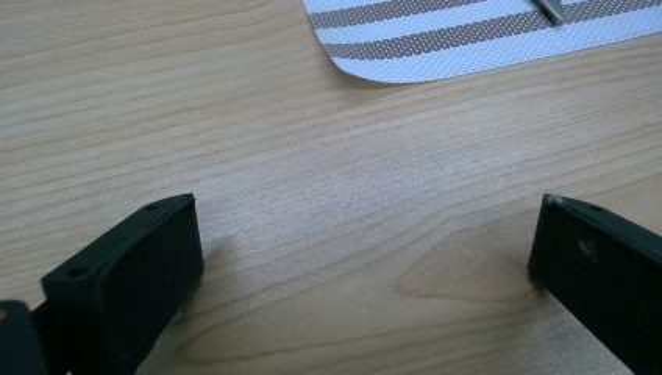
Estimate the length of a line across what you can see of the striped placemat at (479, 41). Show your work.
Real size ≈ 12.1 cm
Opposite edges: (320, 41), (617, 41)
Apparent size = 617 − 320 = 297 px
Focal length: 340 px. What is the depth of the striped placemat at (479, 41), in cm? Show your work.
Depth = focal length × real size ÷ apparent size = 340 × 12.1 ÷ 297 = 13.9 cm
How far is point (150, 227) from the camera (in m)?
0.07
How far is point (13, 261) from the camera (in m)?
0.10
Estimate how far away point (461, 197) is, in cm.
10.7
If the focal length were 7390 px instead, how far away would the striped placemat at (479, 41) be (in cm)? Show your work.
Depth = focal length × real size ÷ apparent size = 7390 × 12.1 ÷ 297 = 301.1 cm
